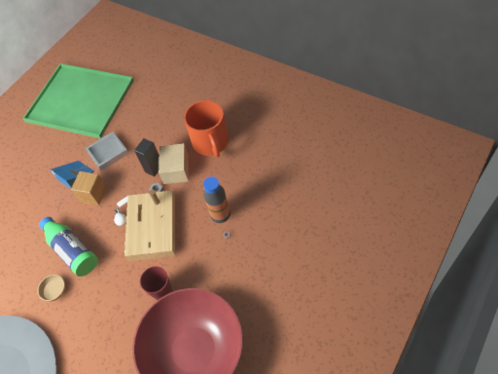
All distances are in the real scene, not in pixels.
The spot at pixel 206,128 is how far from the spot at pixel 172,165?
14.9 centimeters
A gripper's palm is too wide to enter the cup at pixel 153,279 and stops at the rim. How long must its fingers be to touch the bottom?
6.1 centimeters
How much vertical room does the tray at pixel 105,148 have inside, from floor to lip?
1.3 centimeters
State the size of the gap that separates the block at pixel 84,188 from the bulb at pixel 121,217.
4.6 centimeters
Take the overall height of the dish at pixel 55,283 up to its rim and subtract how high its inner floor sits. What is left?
1.3 centimeters
